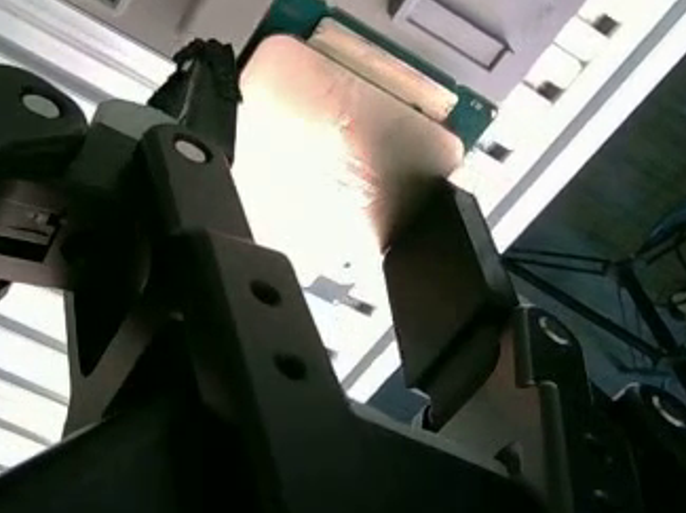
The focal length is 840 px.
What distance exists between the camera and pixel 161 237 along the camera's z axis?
9.7 centimetres

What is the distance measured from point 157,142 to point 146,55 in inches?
11.93

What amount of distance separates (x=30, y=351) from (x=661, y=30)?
0.386 m

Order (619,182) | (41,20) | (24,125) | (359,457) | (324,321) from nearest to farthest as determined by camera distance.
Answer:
(359,457) → (24,125) → (41,20) → (324,321) → (619,182)

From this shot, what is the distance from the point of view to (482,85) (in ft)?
1.325

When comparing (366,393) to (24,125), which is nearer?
(24,125)

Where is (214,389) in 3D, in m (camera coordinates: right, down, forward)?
(-0.012, 0.013, 0.079)

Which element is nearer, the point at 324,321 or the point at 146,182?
the point at 146,182

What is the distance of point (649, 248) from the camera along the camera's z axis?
141.3cm

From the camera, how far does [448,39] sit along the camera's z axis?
0.381 m

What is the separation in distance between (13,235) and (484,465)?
2.52 inches

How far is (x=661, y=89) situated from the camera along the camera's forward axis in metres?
1.348

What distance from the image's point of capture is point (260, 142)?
151 millimetres

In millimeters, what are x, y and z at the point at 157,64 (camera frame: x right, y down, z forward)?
(-90, -93, 394)

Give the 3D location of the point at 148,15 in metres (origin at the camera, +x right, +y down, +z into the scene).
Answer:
(-0.090, -0.111, 0.375)

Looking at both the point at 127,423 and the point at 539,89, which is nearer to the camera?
the point at 127,423

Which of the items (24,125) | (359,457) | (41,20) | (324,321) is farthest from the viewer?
(324,321)

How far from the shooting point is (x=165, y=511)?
0.229 feet

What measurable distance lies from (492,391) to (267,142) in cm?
6.1

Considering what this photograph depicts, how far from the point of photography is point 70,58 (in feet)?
1.276

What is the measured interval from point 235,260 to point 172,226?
0.010 metres

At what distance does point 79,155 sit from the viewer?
0.107 meters

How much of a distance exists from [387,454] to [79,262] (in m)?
0.049
